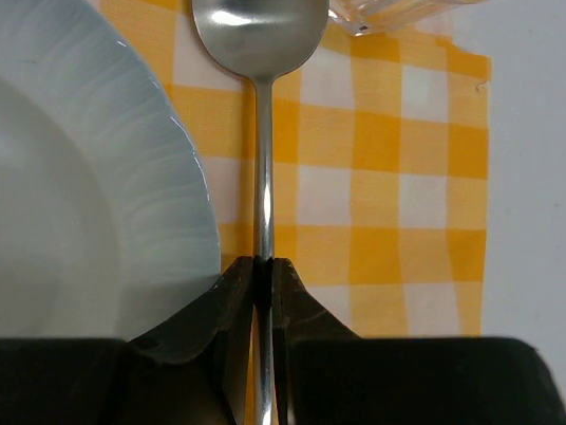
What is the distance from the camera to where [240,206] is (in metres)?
0.160

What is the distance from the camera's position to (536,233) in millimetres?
255

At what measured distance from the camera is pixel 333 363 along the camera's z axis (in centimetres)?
3.3

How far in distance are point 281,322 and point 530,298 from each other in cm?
23.7

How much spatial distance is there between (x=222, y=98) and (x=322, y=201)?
2.29 inches

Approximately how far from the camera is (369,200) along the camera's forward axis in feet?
0.600

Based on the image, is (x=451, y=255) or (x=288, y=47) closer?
(x=288, y=47)

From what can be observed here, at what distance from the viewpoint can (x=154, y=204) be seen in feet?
0.392

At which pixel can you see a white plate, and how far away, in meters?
(41,187), 0.120 meters

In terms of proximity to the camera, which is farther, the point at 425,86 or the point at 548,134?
the point at 548,134

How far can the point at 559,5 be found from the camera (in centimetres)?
24.9

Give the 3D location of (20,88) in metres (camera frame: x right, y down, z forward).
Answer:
(-0.068, -0.032, 0.106)

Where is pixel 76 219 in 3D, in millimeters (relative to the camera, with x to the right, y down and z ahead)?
(-61, 2, 122)

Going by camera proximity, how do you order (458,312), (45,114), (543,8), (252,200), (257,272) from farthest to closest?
(543,8), (458,312), (252,200), (257,272), (45,114)

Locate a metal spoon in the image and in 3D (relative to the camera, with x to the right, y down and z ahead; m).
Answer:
(260, 17), at (-0.008, -0.065, 0.137)

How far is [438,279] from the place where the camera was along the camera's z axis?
189mm

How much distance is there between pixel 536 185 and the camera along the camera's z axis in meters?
0.252

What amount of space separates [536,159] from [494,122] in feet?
0.147

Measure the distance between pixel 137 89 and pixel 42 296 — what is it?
2.74 inches
